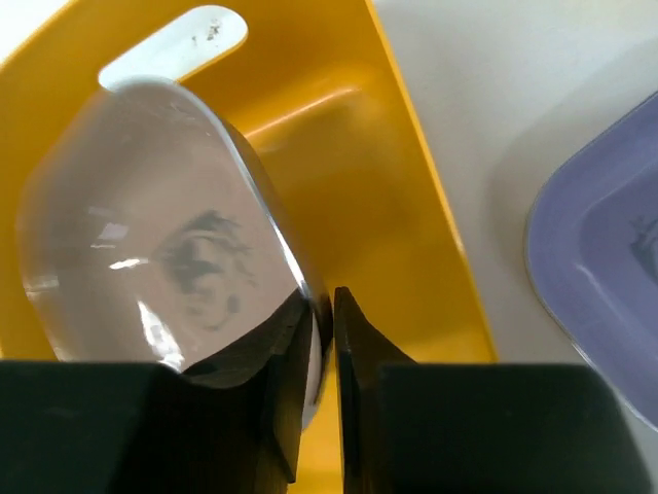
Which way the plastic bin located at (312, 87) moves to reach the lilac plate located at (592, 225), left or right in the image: right.
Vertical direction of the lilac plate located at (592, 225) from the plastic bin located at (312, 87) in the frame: down
